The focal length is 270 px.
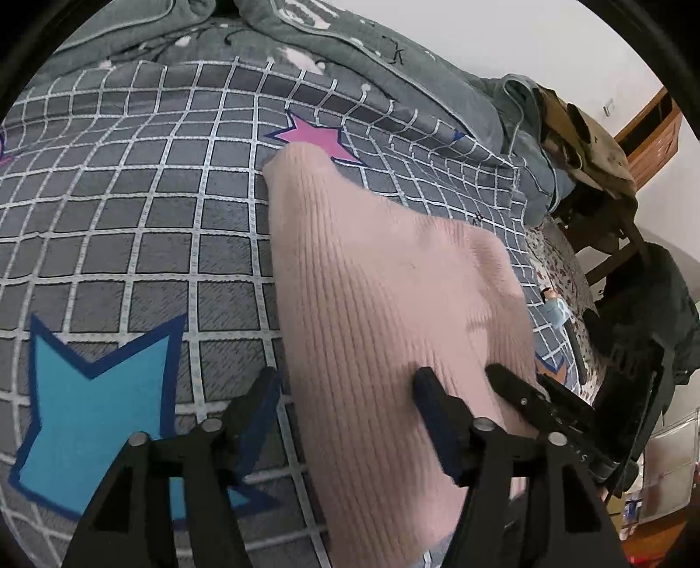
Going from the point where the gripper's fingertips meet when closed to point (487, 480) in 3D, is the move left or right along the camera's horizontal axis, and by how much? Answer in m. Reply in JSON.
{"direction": "right", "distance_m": 0.037}

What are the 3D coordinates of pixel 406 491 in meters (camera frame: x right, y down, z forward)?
(0.027, 0.083, 0.096)

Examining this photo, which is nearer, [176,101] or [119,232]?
[119,232]

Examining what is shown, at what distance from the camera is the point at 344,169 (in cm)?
27.2

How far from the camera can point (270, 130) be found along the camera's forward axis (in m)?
0.238

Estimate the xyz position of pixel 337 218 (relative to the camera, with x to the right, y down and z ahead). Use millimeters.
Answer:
(-5, -53, 161)

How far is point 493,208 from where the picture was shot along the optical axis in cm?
41.8

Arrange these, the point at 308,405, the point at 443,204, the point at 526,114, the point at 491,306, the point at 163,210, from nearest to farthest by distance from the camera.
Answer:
the point at 308,405
the point at 163,210
the point at 491,306
the point at 443,204
the point at 526,114

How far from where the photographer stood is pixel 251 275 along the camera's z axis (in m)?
0.163

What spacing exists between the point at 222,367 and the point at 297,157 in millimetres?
160

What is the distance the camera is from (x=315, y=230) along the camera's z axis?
0.502 ft

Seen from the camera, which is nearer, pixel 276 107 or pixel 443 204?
pixel 276 107

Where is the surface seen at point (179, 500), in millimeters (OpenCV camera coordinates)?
(-79, 94, 83)

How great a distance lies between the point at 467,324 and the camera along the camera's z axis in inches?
7.06

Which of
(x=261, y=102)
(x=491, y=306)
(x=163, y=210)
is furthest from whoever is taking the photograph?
(x=261, y=102)

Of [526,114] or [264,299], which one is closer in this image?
[264,299]

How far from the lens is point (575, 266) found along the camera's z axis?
22.71 inches

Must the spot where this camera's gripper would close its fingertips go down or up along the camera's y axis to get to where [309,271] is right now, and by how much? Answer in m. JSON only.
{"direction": "up", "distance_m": 0.052}

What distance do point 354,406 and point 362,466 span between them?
0.093ft

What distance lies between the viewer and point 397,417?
109 mm

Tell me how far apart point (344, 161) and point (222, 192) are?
157 millimetres

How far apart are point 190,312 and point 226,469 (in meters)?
0.099

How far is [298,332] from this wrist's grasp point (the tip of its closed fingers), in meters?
0.032

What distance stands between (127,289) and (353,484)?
6.26 inches

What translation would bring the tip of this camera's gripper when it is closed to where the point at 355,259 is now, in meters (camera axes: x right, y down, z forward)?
(0.005, -0.059, 0.015)

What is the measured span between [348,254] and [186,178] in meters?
0.151

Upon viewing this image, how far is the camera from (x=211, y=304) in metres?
0.141
